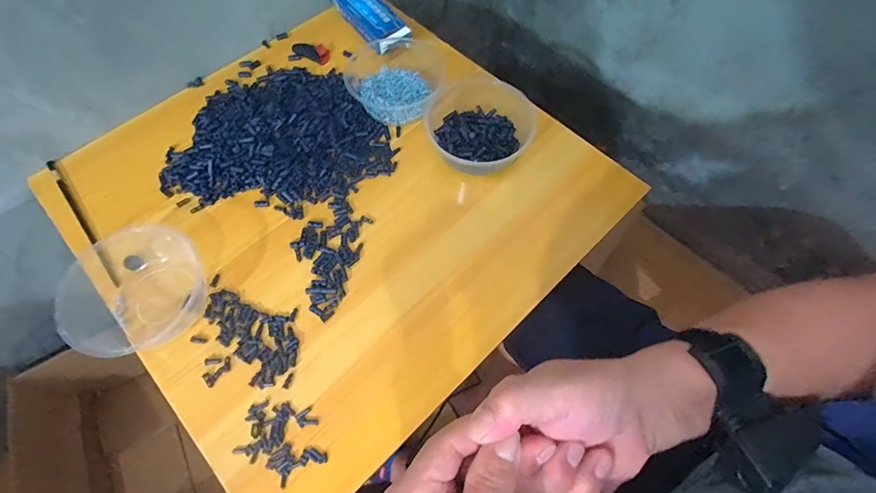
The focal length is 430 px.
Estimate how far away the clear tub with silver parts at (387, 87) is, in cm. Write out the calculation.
Opposite edges: (343, 76), (444, 76)
Actual size ≈ 14.4 cm
Apparent size = 444 − 343 = 101 px
Distance from the camera = focal length × actual size / apparent size = 430 × 14.4 / 101 = 61.3 cm
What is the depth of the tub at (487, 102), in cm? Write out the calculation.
Opposite edges: (424, 124), (538, 124)
Actual size ≈ 15.6 cm
Apparent size = 538 − 424 = 114 px
Distance from the camera = focal length × actual size / apparent size = 430 × 15.6 / 114 = 58.8 cm
